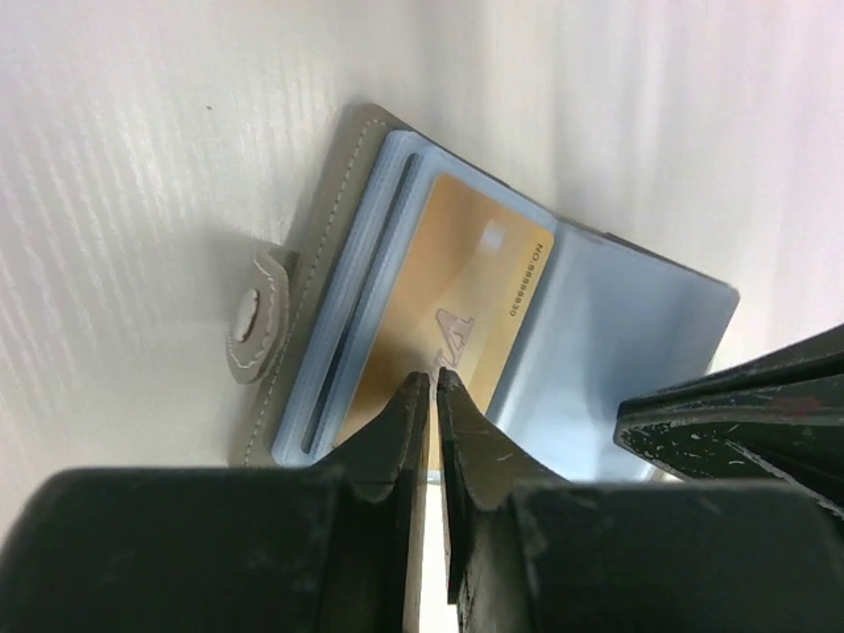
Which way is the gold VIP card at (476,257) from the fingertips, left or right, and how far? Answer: 1.3 cm right, roughly.
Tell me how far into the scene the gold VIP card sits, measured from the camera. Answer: Roughly 15.3 cm.
